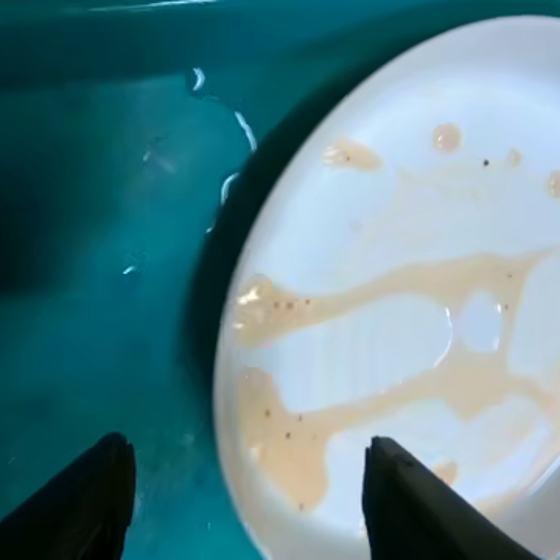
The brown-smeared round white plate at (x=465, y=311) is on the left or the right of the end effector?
right
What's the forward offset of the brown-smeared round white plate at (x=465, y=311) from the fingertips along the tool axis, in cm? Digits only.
7.5
